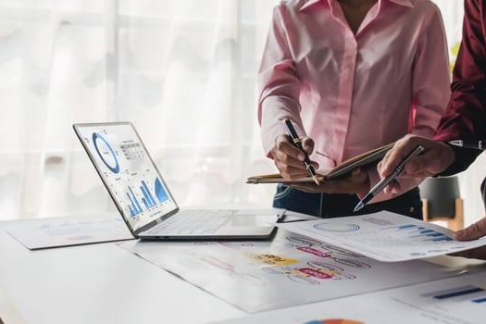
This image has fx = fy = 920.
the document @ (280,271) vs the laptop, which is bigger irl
the document
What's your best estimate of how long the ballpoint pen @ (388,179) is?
13 cm
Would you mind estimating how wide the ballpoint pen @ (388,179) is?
1 cm
